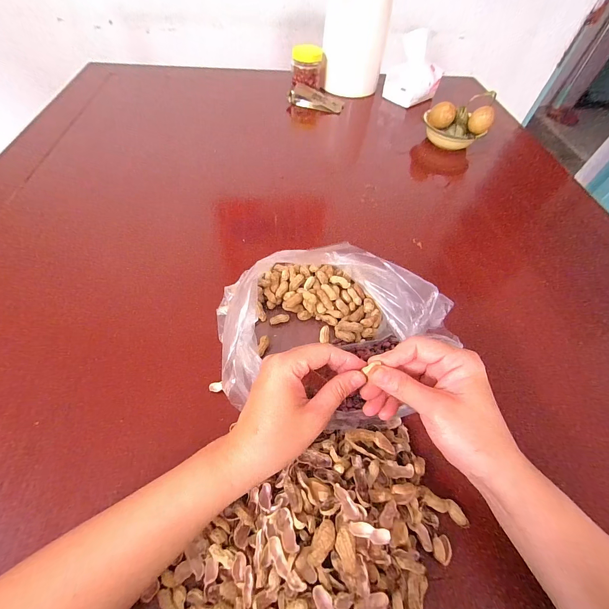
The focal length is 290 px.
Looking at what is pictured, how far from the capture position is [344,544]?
205 millimetres

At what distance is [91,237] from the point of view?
596mm

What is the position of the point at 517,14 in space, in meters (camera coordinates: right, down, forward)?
(0.808, -1.101, 1.094)

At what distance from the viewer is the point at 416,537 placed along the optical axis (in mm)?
247

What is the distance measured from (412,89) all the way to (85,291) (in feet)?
2.897

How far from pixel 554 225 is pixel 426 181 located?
0.987 feet

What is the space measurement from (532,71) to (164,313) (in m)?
1.700

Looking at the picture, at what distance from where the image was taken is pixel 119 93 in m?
0.716

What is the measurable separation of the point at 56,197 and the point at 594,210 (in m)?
1.061

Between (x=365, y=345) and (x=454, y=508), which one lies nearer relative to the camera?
(x=454, y=508)

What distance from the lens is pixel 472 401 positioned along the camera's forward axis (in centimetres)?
20.9

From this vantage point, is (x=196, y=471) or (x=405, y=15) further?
(x=405, y=15)

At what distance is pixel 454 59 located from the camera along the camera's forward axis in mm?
1260

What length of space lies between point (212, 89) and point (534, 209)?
922 millimetres

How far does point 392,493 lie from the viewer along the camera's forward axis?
23.9 centimetres

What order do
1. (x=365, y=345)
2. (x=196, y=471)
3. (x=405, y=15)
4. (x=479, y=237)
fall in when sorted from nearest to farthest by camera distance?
(x=196, y=471), (x=365, y=345), (x=479, y=237), (x=405, y=15)

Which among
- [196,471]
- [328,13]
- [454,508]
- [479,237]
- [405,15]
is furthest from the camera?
[405,15]

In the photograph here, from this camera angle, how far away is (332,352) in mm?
245

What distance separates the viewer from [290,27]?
3.697 feet

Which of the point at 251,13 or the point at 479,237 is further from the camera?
the point at 251,13

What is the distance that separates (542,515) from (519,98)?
165.2 cm

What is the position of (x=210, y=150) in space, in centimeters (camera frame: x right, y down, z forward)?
(-27.0, -44.0, 82.2)

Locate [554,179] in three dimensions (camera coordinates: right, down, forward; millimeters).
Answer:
(574, -289, 663)
